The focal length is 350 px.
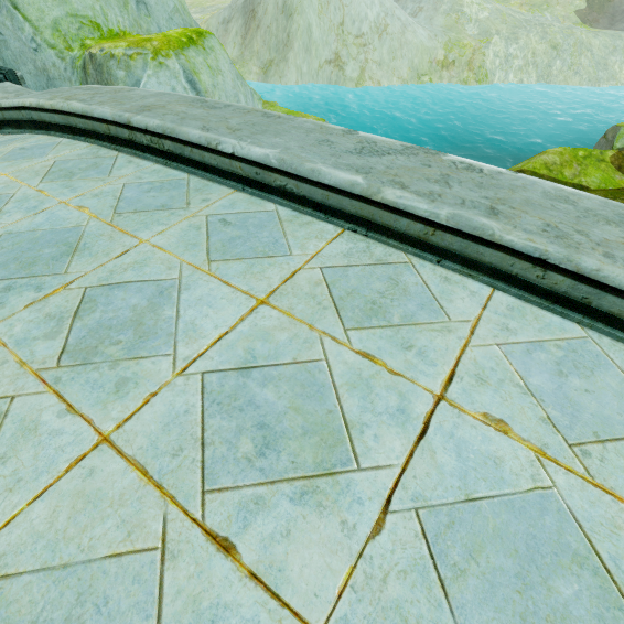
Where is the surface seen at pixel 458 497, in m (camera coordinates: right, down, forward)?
(0.48, 0.60, 1.13)

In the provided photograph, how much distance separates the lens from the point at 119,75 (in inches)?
196

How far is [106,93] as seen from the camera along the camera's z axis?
337 centimetres

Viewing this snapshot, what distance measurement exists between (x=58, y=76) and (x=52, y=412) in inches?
257

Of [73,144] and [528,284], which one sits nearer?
[528,284]

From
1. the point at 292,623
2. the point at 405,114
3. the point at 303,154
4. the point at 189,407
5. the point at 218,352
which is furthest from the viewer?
the point at 405,114

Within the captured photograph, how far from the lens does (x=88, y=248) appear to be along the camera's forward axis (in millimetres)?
2069

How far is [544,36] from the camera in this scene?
34922 millimetres

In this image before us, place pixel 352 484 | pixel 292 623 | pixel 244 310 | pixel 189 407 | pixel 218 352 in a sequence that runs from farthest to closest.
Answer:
pixel 244 310 → pixel 218 352 → pixel 189 407 → pixel 352 484 → pixel 292 623

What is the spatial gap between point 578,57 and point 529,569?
5000 cm

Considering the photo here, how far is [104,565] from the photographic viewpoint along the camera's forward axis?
100 cm

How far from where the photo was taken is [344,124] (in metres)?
32.6

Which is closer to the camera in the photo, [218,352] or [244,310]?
[218,352]

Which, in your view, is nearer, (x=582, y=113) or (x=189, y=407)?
(x=189, y=407)

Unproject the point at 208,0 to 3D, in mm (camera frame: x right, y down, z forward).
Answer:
(-14329, -43448, 49931)

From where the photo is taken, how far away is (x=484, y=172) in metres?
2.00

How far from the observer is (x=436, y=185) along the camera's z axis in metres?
1.88

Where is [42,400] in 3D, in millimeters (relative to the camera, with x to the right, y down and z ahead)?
(-1025, 339, 1358)

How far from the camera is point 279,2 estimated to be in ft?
103

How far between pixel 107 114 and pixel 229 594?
10.9ft

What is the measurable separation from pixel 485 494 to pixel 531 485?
17 cm

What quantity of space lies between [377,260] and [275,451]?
3.86 ft

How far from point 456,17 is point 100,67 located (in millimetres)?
44332
